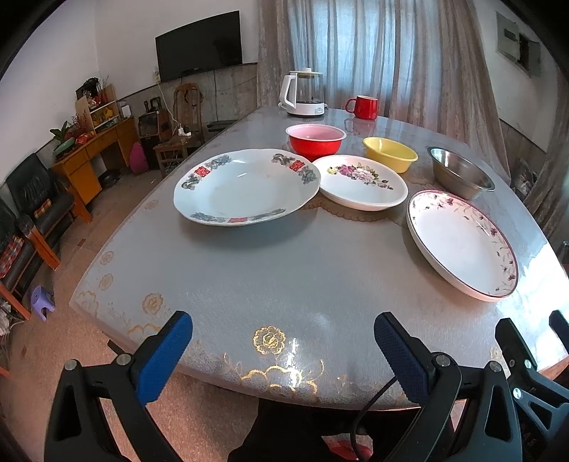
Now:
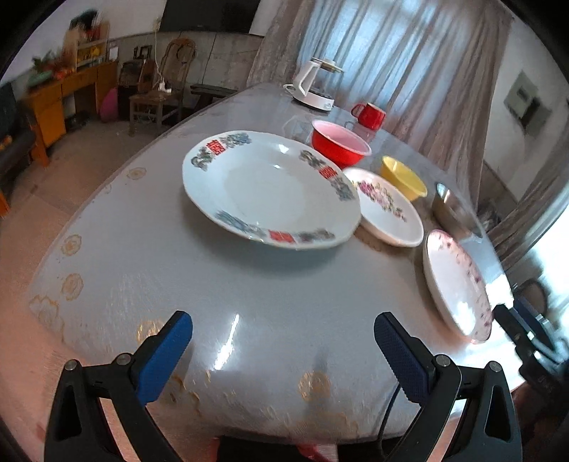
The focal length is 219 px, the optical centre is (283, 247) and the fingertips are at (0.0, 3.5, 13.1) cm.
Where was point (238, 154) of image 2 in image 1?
[221, 172]
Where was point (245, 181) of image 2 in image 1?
[227, 191]
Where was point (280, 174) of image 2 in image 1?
[256, 178]
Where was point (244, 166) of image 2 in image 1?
[227, 180]
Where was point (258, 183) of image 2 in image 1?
[237, 190]
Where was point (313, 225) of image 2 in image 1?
[273, 208]
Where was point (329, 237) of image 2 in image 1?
[279, 212]
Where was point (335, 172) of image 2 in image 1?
[303, 163]
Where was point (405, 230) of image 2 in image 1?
[387, 196]
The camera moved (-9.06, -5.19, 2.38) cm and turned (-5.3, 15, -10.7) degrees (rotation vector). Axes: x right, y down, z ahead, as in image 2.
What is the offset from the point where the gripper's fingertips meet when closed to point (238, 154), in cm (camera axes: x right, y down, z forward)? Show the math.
In image 1: (221, 172)
Lens distortion: small
Without the rotation = (221, 172) rotated by (5.3, -15, 10.7) degrees = (169, 121)
Disparity in x = 169 - 238 = -69 px
Pixels from centre = 169 - 283 = -114 px
Depth = (focal length * move right - pixels from centre * move ahead) / disparity = (219 * (-9.06) - (-114) * 2.38) / (-69) = (-1984.14 - (-271.32)) / (-69) = -1712.82 / (-69) = 24.8 cm
Right of the camera ~ -5.5 cm
Down from the camera ~ -11.5 cm
From the fingertips = (right, down, depth) - fingertips = (-5.5, -11.5, 24.8) - (0.0, 3.5, 13.1) = (-5.5, -15.0, 11.7) cm
Between the fingers? no
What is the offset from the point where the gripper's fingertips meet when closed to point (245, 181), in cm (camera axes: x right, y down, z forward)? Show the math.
In image 1: (227, 191)
Lens distortion: small
Without the rotation = (227, 191) rotated by (5.3, -15, 10.7) degrees = (173, 145)
Disparity in x = 173 - 245 = -72 px
Pixels from centre = 173 - 283 = -110 px
Depth = (focal length * move right - pixels from centre * move ahead) / disparity = (219 * (-9.06) - (-110) * 2.38) / (-72) = (-1984.14 - (-261.8)) / (-72) = -1722.34 / (-72) = 23.9 cm
Right of the camera ~ -4.3 cm
Down from the camera ~ -7.5 cm
From the fingertips = (right, down, depth) - fingertips = (-4.3, -7.5, 23.9) - (0.0, 3.5, 13.1) = (-4.3, -11.0, 10.8) cm
Between the fingers? no
